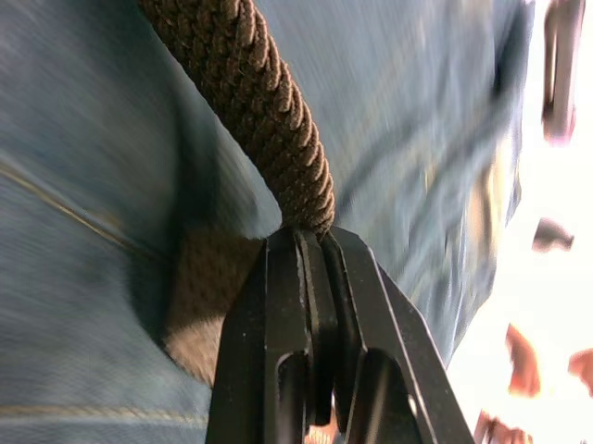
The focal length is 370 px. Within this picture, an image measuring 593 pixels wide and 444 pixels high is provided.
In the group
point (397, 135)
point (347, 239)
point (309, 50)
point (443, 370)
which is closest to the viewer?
point (443, 370)

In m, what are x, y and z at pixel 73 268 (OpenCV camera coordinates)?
(-0.054, 0.012, 0.088)

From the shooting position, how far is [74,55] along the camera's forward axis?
3.07 inches

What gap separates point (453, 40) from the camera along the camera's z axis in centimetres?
24.1

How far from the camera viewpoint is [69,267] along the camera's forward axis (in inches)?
3.42

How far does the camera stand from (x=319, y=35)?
13.9 cm

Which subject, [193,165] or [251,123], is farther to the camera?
[193,165]

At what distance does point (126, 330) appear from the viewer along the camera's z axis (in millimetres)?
101

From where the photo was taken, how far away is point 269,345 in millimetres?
56

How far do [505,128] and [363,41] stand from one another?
24.2cm

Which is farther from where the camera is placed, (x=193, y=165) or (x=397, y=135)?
(x=397, y=135)

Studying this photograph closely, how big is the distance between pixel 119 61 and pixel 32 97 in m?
0.02

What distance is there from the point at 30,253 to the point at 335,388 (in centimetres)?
7.1

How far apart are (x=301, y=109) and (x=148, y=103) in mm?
42

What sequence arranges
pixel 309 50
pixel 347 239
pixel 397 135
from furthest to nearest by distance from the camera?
pixel 397 135 > pixel 309 50 > pixel 347 239

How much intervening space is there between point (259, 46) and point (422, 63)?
178 millimetres

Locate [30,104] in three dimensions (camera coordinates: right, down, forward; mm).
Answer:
(-55, -24, 75)

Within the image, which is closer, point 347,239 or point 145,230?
point 347,239

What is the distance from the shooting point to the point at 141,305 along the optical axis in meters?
0.10

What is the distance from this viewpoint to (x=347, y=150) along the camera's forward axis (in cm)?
16.8

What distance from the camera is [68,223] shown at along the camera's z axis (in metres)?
0.08

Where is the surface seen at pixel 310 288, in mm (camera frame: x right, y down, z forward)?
(3, 12, 66)

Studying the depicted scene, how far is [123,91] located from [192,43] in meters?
0.03
